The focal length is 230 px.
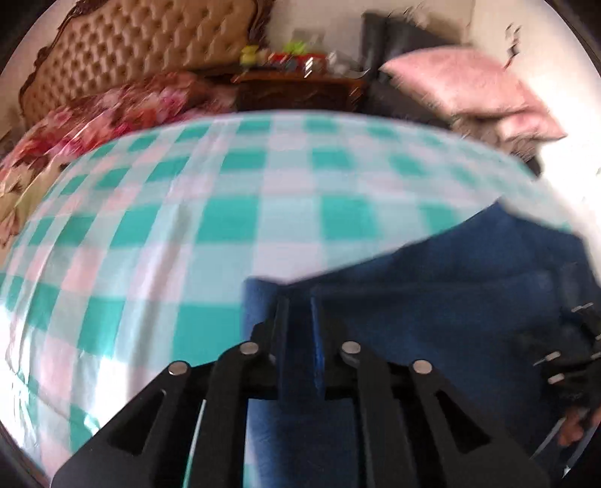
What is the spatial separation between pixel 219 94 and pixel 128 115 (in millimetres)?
500

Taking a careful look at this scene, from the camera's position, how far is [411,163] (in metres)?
0.28

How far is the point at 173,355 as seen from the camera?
0.12 metres

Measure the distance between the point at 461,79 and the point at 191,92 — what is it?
100.0cm

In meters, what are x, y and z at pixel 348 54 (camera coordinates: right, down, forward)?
(0.250, -0.994, 0.872)

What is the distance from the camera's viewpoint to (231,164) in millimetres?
261

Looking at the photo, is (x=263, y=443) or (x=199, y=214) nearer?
(x=263, y=443)

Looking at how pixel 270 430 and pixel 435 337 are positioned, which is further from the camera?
pixel 435 337

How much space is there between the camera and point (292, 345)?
0.408ft

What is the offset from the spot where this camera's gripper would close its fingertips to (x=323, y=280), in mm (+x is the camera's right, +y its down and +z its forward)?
(16, -12, 26)

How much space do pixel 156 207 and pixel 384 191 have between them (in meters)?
0.25

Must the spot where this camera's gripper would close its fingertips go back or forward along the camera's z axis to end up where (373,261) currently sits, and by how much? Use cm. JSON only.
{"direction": "forward", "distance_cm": 3.4}

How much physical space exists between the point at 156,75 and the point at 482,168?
134.6cm

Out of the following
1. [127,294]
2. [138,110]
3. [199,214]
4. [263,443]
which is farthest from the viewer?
[138,110]

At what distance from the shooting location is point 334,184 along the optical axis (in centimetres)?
24.0

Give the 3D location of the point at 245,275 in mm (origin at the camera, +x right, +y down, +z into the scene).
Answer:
(-40, 21, 167)

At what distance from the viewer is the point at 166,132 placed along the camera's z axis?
0.34 meters

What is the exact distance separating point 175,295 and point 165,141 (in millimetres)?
303

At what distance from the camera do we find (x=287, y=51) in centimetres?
86.6

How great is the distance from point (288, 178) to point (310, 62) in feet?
3.19

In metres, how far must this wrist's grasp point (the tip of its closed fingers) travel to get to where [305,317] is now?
0.01

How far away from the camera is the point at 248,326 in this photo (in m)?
0.14

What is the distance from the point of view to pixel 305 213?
21.0 centimetres

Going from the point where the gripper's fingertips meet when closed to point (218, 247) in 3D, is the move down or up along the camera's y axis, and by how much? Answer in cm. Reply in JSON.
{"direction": "up", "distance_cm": 3.5}

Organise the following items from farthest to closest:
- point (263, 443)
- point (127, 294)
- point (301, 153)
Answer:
1. point (301, 153)
2. point (127, 294)
3. point (263, 443)

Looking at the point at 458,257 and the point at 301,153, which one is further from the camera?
the point at 301,153

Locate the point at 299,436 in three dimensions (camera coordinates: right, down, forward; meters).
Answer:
(0.000, 0.102, 0.094)
